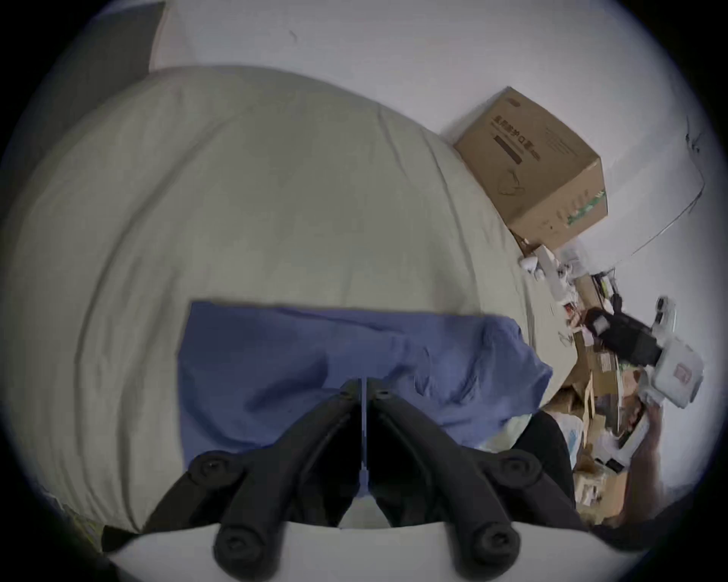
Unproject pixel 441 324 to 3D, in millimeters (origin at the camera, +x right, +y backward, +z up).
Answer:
(94, -248, -39)

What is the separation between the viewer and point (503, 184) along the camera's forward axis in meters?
0.701

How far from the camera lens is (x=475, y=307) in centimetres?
31.5

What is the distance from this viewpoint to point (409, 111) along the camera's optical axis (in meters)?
0.762

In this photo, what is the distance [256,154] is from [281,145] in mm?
52

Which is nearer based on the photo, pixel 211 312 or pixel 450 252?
pixel 211 312

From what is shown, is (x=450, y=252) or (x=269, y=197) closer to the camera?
(x=269, y=197)

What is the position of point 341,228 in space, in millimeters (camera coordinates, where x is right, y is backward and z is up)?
(-27, -243, 74)

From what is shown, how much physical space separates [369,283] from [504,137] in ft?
3.355

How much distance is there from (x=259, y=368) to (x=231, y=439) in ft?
0.189

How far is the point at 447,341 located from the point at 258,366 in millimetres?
200

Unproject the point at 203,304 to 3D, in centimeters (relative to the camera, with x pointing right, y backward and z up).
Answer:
(-12.3, -13.6, -0.9)

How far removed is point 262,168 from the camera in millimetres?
225

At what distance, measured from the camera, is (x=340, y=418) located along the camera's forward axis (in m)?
0.074

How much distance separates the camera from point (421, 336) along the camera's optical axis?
0.222 m

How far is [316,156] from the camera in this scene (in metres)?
0.286

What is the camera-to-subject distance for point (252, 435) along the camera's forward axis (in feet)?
0.375

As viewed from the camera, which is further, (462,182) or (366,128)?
(462,182)

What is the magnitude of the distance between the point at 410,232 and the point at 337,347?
0.213 meters

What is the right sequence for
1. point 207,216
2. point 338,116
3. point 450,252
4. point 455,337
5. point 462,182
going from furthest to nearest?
1. point 462,182
2. point 338,116
3. point 450,252
4. point 455,337
5. point 207,216

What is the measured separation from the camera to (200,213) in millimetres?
163

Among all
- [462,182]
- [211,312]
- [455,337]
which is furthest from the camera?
[462,182]

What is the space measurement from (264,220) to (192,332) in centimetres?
12.8
